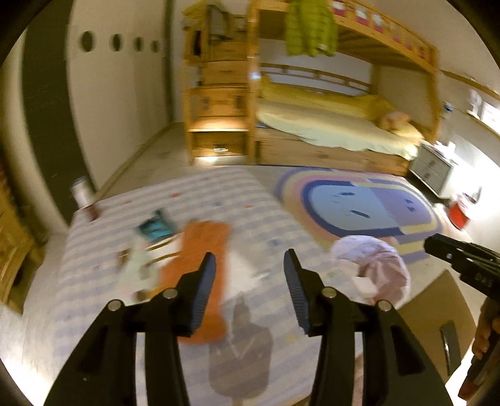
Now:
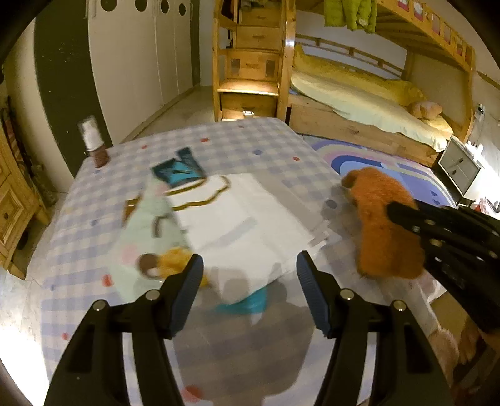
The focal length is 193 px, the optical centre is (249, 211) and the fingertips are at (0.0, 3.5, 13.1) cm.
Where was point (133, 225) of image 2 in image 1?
[128, 271]
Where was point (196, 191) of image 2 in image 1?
[170, 245]
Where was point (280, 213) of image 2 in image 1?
[233, 255]
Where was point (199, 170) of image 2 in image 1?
[172, 226]
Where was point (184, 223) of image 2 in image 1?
[164, 270]
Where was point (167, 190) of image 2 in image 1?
[149, 246]
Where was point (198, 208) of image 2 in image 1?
[173, 258]
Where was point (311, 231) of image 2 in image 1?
[256, 267]
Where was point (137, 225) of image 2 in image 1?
[131, 270]
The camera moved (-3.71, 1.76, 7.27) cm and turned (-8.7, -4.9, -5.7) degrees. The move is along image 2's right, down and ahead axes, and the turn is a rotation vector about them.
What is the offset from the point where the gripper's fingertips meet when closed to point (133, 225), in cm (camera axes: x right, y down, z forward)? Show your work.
Same point in image 1: (128, 271)
Lens distortion: too large to triangulate
Estimated depth: about 15.7 cm
Right of the camera: about -10.9 cm
Down from the camera: about 1.4 cm
From the fingertips = (right, down, depth) - fingertips = (-10.9, 1.4, 15.7) - (0.0, 3.5, 13.1) = (-10.9, -2.1, 2.6) cm
Is that point where the fingertips would close? no
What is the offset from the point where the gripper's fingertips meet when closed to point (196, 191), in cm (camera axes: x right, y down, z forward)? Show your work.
Same point in image 1: (170, 245)
Lens distortion: too large to triangulate
Estimated depth: about 18.4 cm
Right of the camera: about -5.2 cm
Down from the camera: about -2.0 cm
From the fingertips = (right, down, depth) - fingertips = (-5.2, -2.0, 18.4) - (0.0, 3.5, 13.1) = (-5.2, -5.5, 5.3) cm
Is that point where the fingertips would close? no
